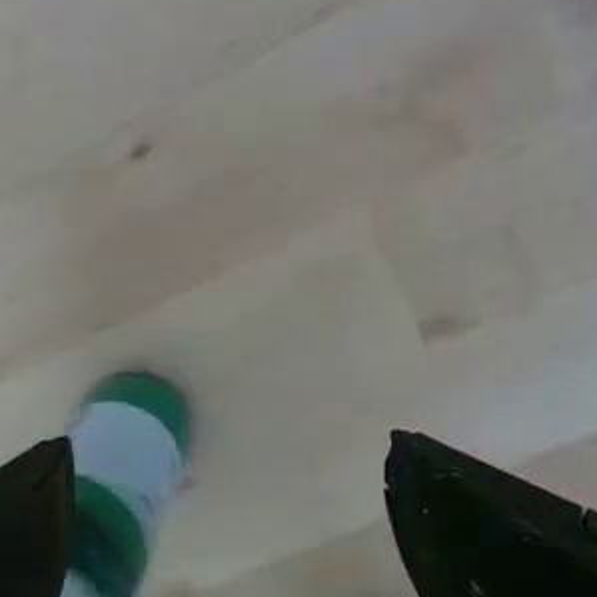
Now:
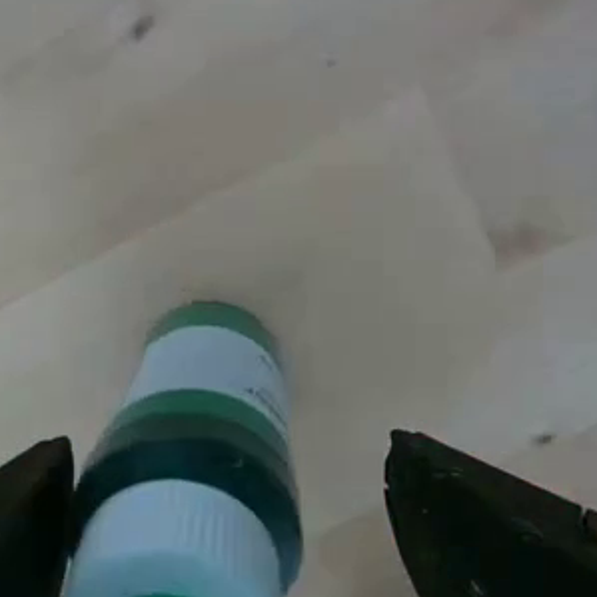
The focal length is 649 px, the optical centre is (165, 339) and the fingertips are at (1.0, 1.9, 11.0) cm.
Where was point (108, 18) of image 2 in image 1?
[112, 143]
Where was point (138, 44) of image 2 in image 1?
[137, 165]
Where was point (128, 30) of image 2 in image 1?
[128, 154]
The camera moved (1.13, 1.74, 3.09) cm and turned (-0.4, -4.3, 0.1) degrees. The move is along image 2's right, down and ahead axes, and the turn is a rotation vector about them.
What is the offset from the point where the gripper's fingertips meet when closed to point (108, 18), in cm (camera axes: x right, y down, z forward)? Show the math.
Match in image 1: (112, 143)
Lens distortion: small
With the camera's turn undone = (112, 143) rotated by (0.4, 4.3, -0.1) degrees = (160, 139)
Parallax in y = 139 − 18 = 121 px
Pixels from centre = 139 − 339 = -200 px
Depth = (focal length × move down − pixels from centre × move ahead) / parallax = (649 × 1.74 − (-200) × 3.09) / 121 = (1129.26 − (-618)) / 121 = 1747.26 / 121 = 14.4 cm
Right of the camera = (x − centre x) × depth / focal length = (108 − 165) × 14.4 / 649 = -1.3 cm
Down from the camera = (y − centre y) × depth / focal length = (18 − 339) × 14.4 / 649 = -7.1 cm
Offset = (right, down, depth) − fingertips = (-1.3, -7.1, 14.4) − (1.0, 1.9, 11.0) = (-2.3, -9.0, 3.4) cm
Would closing now pinch that exact spot? no
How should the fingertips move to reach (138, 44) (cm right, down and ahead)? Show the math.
Match in image 1: (137, 165)
Lens distortion: small
With the camera's turn undone = (137, 165) rotated by (0.4, 4.3, -0.1) degrees = (185, 160)
Parallax in y = 160 − 44 = 116 px
Pixels from centre = 160 − 339 = -179 px
Depth = (focal length × move down − pixels from centre × move ahead) / parallax = (649 × 1.74 − (-179) × 3.09) / 116 = (1129.26 − (-553.11)) / 116 = 1682.37 / 116 = 14.5 cm
Right of the camera = (x − centre x) × depth / focal length = (138 − 165) × 14.5 / 649 = -0.6 cm
Down from the camera = (y − centre y) × depth / focal length = (44 − 339) × 14.5 / 649 = -6.6 cm
Offset = (right, down, depth) − fingertips = (-0.6, -6.6, 14.5) − (1.0, 1.9, 11.0) = (-1.6, -8.5, 3.5) cm
Would closing now pinch that exact spot? no
